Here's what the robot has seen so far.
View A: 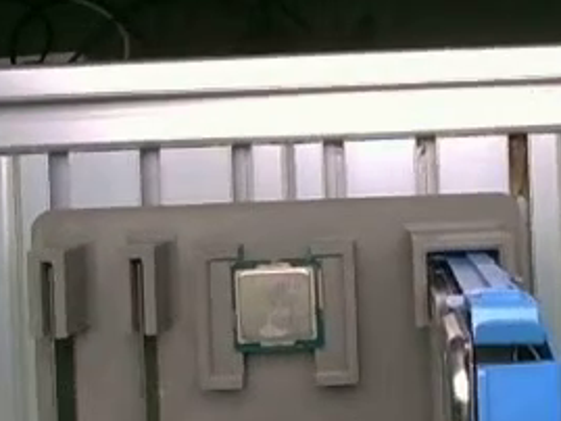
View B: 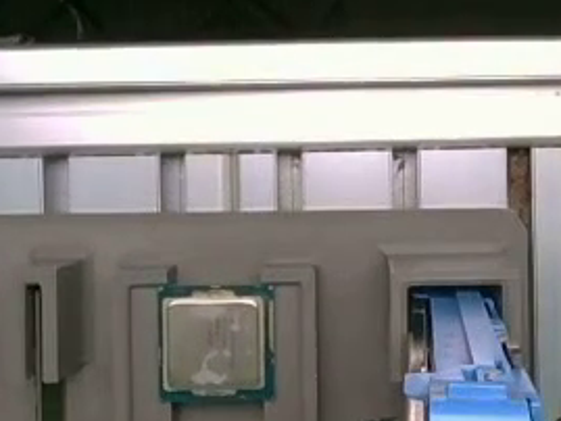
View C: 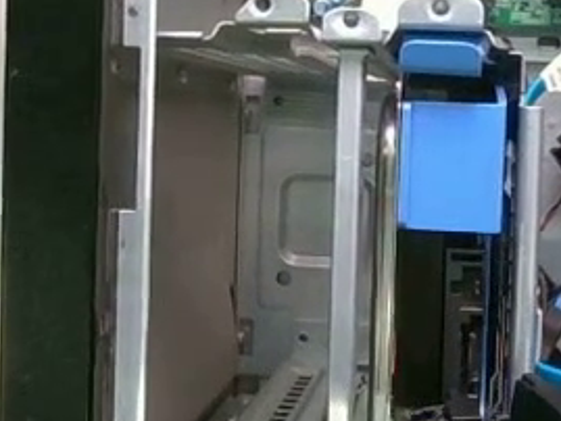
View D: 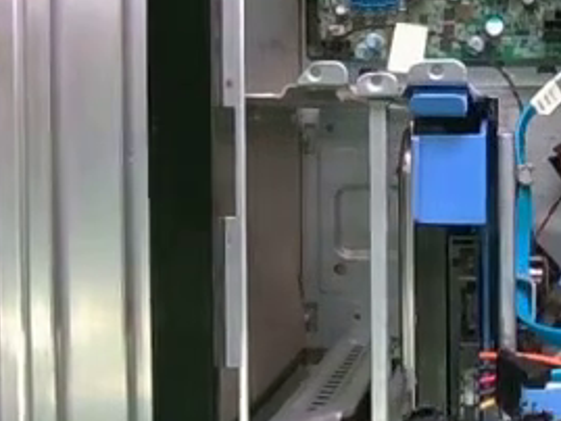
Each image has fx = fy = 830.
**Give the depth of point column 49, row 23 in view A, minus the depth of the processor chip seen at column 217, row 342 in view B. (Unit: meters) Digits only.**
0.973

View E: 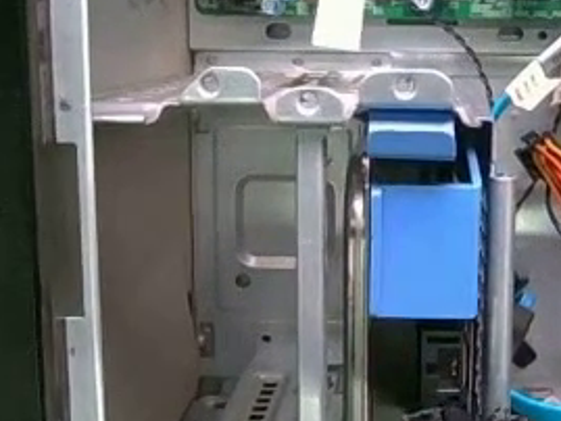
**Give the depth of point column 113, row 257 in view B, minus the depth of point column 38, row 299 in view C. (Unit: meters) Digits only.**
0.122

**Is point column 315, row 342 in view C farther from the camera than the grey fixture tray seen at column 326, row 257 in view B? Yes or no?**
yes

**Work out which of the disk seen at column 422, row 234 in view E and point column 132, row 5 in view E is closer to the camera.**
disk seen at column 422, row 234 in view E

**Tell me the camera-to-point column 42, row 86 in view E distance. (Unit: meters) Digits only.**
0.148

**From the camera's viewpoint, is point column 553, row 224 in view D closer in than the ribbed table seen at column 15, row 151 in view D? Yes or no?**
yes

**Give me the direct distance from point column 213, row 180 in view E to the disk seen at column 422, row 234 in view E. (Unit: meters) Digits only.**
0.172

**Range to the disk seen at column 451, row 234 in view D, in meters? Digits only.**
0.242

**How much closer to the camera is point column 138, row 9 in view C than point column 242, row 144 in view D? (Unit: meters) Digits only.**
0.079

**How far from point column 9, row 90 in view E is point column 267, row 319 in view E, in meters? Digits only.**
0.197

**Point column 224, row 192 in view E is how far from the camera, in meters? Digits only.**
0.320

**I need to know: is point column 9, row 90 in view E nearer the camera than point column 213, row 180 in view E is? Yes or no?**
yes

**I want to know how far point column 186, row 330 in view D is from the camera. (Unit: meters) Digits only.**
0.247

